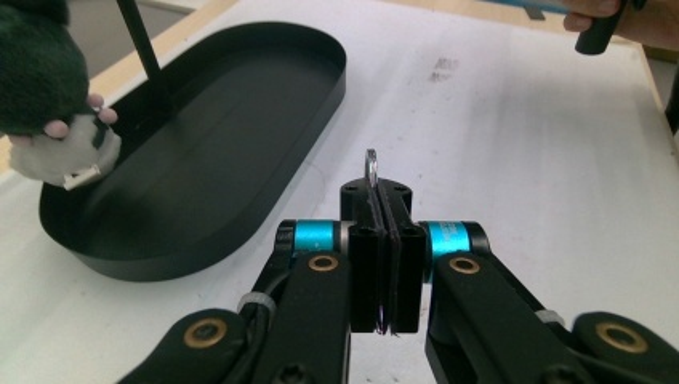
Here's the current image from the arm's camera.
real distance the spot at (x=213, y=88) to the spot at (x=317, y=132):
13 cm
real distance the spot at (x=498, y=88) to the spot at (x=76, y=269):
39 cm
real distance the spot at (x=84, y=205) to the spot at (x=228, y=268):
12 cm
